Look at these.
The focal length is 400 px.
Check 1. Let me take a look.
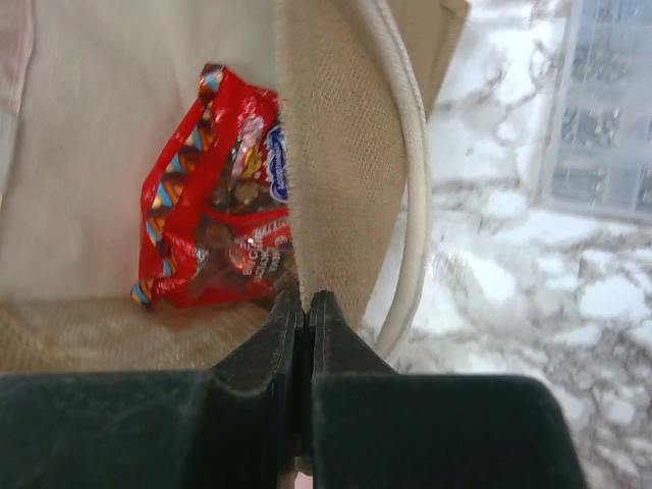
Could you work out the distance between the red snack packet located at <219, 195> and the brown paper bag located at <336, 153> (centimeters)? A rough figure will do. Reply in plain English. The distance is about 17 centimetres.
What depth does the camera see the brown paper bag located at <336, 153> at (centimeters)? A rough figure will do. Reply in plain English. The camera is 14 centimetres from the brown paper bag located at <336, 153>.
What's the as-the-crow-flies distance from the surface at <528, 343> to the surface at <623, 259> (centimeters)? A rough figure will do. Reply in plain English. I get 11 centimetres.
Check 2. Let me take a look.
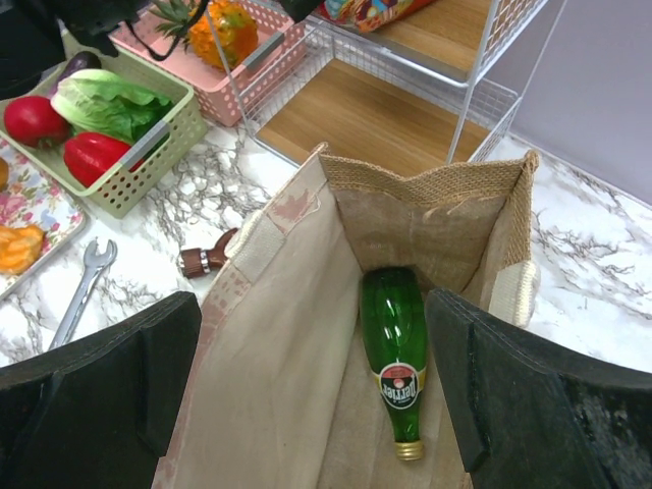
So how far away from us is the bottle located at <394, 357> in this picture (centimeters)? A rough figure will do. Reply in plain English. Roughly 40 centimetres.
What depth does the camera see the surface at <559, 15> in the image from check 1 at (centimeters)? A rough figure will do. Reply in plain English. 37 centimetres, roughly.
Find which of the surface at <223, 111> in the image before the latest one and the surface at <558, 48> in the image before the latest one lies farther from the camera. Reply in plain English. The surface at <558, 48> in the image before the latest one is further away.
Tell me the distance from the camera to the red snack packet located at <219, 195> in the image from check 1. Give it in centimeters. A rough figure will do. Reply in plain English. Its depth is about 28 centimetres.
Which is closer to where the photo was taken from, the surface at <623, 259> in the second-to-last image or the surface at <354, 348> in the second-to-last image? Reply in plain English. Closer: the surface at <354, 348> in the second-to-last image
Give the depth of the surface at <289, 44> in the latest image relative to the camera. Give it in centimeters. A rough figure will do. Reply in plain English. Looks like 60 centimetres.
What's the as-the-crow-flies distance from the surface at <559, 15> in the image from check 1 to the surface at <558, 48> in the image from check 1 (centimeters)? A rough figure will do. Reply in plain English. About 3 centimetres, straight-line.
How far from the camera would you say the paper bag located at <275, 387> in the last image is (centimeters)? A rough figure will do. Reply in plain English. It's 32 centimetres away.
